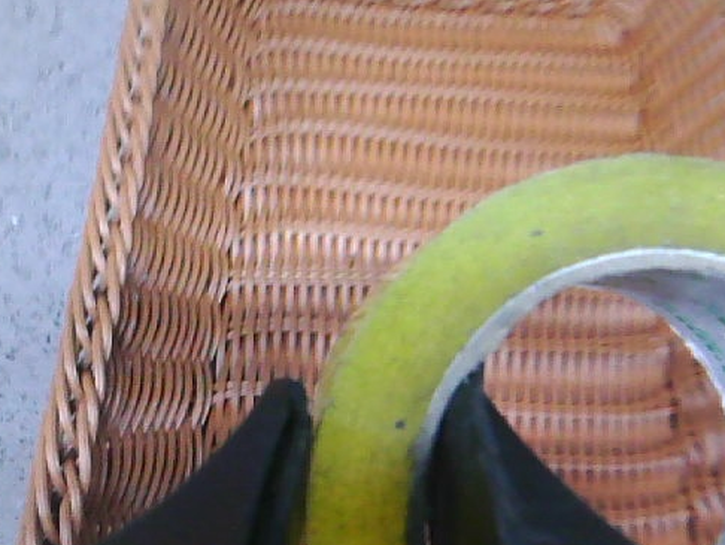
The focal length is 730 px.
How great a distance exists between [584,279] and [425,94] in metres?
0.223

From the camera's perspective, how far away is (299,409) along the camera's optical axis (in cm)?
10.5

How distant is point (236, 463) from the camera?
86 millimetres

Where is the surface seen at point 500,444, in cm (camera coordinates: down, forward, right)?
(2.1, 9.1, 1.7)

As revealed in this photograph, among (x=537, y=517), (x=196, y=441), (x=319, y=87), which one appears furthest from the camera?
(x=319, y=87)

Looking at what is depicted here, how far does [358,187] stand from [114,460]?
138 mm

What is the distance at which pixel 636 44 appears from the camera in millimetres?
324

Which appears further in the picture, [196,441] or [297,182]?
[297,182]

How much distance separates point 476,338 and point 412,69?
0.236 m

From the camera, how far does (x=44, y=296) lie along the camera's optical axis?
28.4 cm

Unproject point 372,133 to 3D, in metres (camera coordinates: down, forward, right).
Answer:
(-0.058, 0.304, 0.004)

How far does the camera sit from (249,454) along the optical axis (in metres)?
0.089

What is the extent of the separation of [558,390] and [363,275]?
0.279 feet

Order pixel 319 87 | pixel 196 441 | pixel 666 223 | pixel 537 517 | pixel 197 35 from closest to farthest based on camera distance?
pixel 537 517 → pixel 666 223 → pixel 196 441 → pixel 197 35 → pixel 319 87

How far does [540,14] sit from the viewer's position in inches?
13.10

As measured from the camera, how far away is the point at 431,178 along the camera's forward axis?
29.8 centimetres

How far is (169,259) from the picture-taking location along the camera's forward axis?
24.9 cm

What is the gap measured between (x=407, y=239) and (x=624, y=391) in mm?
100

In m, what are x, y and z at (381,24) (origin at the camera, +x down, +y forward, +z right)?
(-0.110, 0.326, 0.008)

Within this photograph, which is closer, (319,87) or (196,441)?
(196,441)

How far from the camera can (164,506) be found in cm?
7.6

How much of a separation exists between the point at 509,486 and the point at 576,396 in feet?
0.660

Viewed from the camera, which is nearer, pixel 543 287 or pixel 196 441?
pixel 543 287
